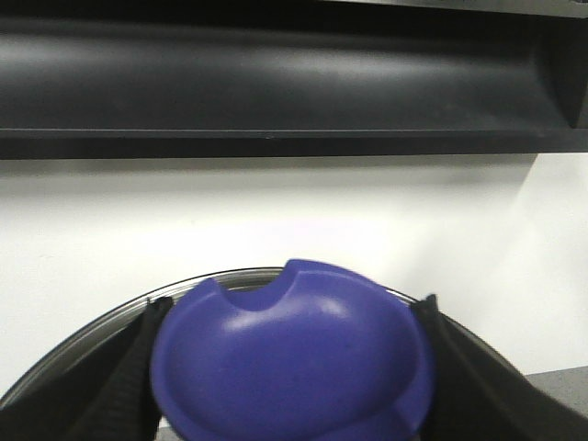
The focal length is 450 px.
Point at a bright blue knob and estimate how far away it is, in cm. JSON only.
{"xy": [315, 356], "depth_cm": 9.3}
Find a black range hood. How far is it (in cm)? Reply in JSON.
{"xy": [270, 78], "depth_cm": 38.1}
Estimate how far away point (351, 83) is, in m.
0.399
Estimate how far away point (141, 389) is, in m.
0.083
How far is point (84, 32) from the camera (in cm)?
34.9
